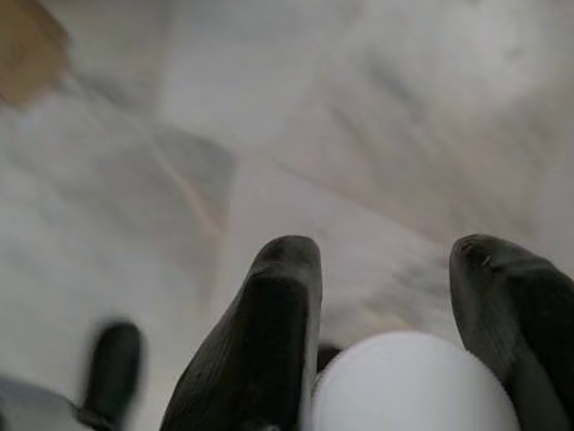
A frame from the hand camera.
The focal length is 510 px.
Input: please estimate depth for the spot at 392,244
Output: It's about 66.3 cm away.
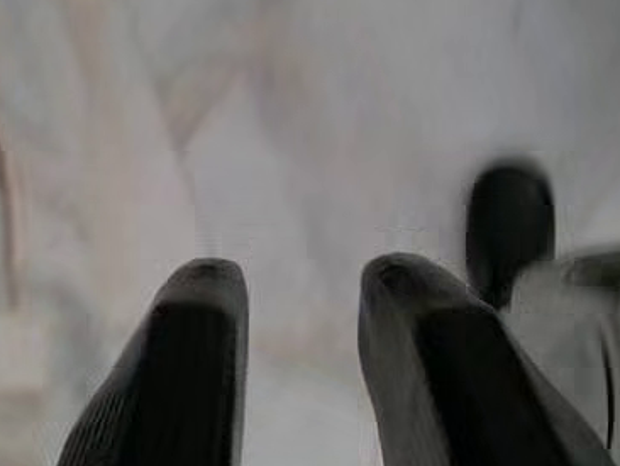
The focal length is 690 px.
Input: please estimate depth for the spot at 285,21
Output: It's about 64.4 cm away.
